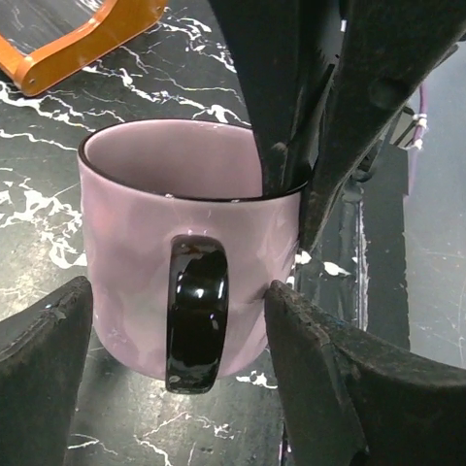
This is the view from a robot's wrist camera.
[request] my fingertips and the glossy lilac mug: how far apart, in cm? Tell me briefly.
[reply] Roughly 3.1 cm.
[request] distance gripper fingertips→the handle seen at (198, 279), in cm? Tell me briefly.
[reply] 3.9 cm from the fingertips.
